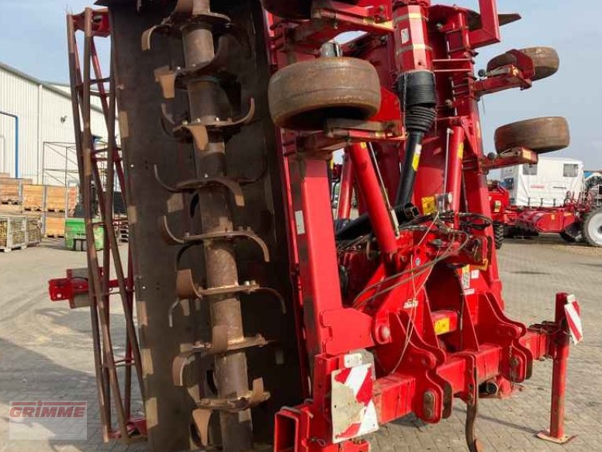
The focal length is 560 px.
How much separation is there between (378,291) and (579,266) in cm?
1361

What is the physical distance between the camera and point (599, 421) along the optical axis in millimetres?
4358

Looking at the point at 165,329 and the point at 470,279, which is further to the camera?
the point at 470,279

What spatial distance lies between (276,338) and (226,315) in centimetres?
59

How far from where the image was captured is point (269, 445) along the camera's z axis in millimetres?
3101

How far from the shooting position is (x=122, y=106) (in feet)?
10.5

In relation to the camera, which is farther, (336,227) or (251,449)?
(336,227)

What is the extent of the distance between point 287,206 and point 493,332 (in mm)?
1805

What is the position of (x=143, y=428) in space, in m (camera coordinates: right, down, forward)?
(-0.98, 1.26, 3.50)

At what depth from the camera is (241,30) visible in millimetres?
2930

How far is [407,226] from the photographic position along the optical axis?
11.9 ft

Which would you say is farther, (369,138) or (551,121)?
(551,121)

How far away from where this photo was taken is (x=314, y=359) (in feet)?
8.80

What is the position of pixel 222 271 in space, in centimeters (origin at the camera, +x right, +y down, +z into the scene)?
(-39, 22, 277)

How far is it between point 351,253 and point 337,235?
0.34m

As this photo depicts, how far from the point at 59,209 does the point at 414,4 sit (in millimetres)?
19466

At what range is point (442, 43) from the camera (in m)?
4.53

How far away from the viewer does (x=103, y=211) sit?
3.44 m

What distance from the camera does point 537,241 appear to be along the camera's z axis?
22.2 meters

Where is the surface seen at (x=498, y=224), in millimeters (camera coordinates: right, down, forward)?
(1812, -18, 5156)

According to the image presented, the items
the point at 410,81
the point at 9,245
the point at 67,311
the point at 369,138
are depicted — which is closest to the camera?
the point at 369,138

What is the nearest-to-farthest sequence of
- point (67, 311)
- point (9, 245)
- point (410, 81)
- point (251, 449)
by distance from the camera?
point (251, 449)
point (410, 81)
point (67, 311)
point (9, 245)

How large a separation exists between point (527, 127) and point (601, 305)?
6582 millimetres
